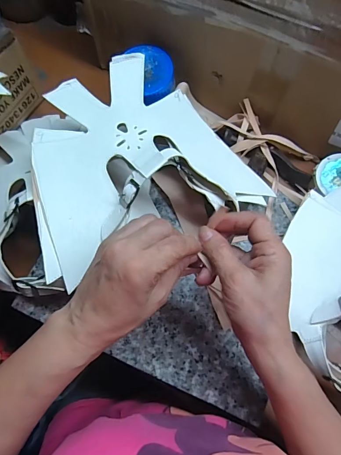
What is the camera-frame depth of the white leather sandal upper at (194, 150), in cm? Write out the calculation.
Edge pixels: (47, 283), (267, 185)
Physical span parallel to the image plane ≈ 25.9 cm
Span in pixels = √((267 - 47)² + (283 - 185)²) = 241 px
Focal length ≈ 340 px
Depth = focal length · physical span / span in pixels = 340 · 25.9 / 241 = 36.5 cm
